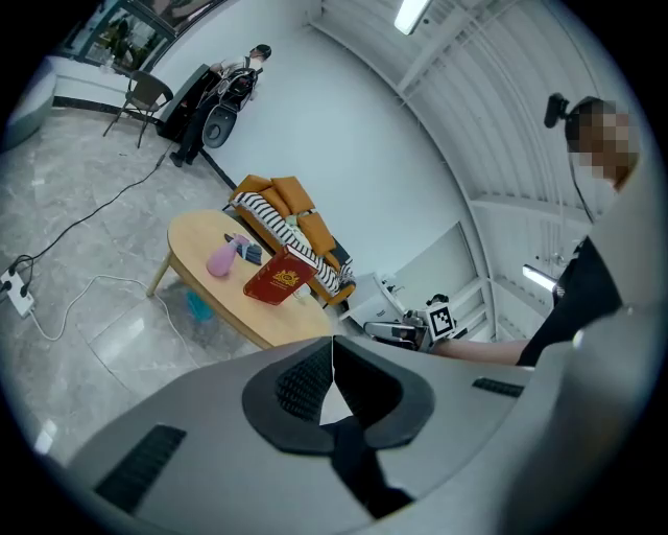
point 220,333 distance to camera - 0.8 metres
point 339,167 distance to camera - 1.9 metres
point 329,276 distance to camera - 1.8 metres
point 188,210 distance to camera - 1.1 metres
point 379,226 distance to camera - 2.2 metres
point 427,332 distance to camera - 0.3 metres
